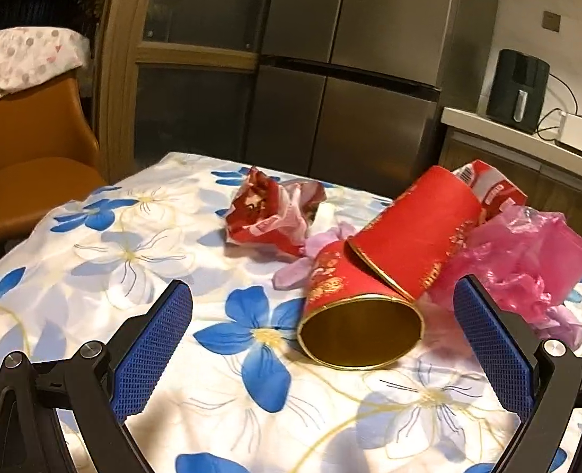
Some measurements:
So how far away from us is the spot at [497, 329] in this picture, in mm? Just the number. 75
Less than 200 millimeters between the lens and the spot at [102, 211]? no
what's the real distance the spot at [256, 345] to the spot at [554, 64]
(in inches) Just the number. 60.8
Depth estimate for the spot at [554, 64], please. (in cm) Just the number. 88.8
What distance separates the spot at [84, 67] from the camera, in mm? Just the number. 835
